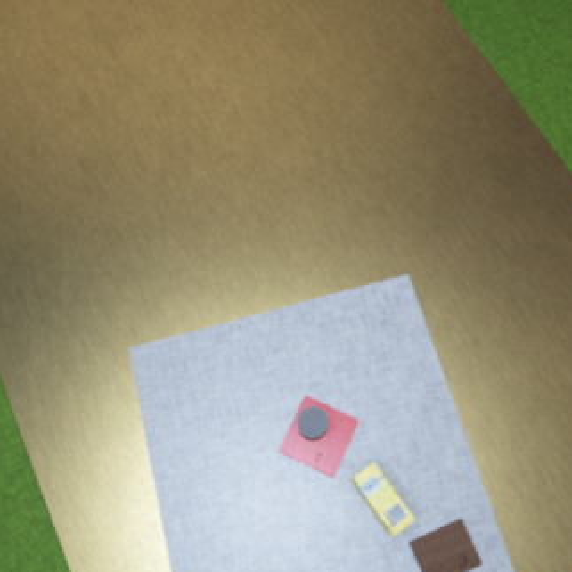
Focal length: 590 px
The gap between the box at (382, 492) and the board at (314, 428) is 17 millimeters.
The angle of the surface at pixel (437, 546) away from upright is 90°.
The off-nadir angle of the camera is 20°.
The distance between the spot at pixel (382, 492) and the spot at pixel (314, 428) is 97 millimeters.
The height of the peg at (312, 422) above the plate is 30 millimeters.
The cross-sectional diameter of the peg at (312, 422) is 34 millimeters.
